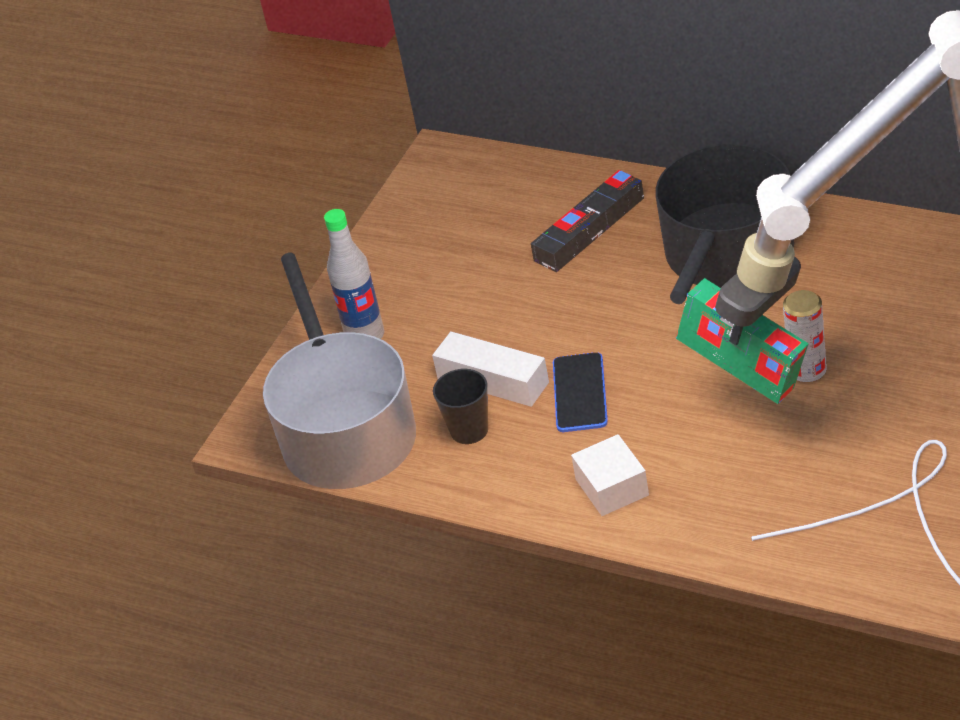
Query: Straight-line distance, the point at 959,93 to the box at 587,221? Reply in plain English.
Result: It comes to 0.83 m.
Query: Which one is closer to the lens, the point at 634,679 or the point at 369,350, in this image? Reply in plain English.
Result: Looks like the point at 369,350.
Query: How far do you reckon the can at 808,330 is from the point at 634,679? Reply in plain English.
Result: Straight line: 1.03 m.
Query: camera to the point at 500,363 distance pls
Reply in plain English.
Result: The depth is 3.26 m.
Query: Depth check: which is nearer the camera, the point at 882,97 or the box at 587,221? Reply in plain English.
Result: The point at 882,97, I think.
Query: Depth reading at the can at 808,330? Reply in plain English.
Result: 3.14 m, roughly.
